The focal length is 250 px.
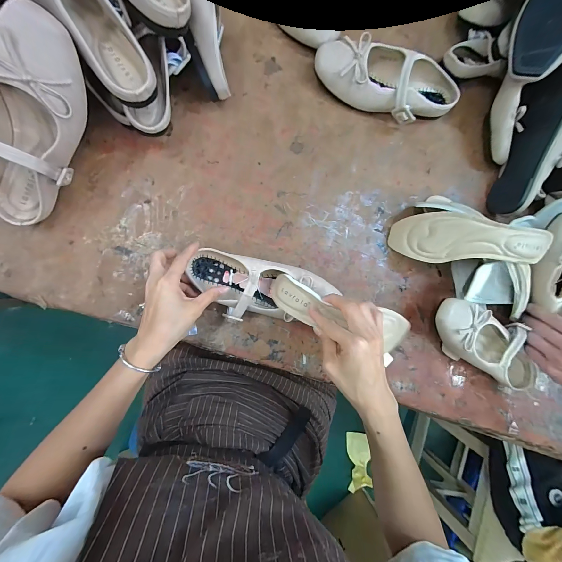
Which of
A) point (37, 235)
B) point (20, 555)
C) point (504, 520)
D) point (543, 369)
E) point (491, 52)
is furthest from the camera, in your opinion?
point (504, 520)

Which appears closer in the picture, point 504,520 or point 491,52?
point 491,52

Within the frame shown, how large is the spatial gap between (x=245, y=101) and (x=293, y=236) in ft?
0.76

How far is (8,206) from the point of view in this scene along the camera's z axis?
1.107 ft

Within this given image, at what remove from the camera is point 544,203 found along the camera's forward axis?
1.468 ft

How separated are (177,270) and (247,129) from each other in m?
0.26

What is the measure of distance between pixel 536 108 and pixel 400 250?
30.5cm

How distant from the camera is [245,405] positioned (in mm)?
383

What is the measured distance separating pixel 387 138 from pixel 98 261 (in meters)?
0.51

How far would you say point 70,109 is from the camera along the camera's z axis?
284 mm

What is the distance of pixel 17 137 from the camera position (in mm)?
305

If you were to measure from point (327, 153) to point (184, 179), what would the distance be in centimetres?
24.0

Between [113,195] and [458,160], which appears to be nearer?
[113,195]

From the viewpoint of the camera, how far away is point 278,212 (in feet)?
1.36

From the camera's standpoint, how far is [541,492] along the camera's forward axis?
569mm

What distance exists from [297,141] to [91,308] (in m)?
0.42

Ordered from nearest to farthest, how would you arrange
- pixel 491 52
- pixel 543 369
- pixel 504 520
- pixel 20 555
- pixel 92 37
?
pixel 20 555, pixel 92 37, pixel 543 369, pixel 491 52, pixel 504 520

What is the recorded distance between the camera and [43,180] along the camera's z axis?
315 millimetres

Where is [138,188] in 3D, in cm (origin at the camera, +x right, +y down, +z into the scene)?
(-21.9, -14.2, 38.3)

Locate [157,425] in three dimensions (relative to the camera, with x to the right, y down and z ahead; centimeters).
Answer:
(-18.4, 21.5, 37.1)

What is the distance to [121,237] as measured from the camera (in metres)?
0.38

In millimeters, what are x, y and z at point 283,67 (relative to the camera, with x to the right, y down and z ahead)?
(4, -354, 411)

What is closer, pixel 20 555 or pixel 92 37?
pixel 20 555
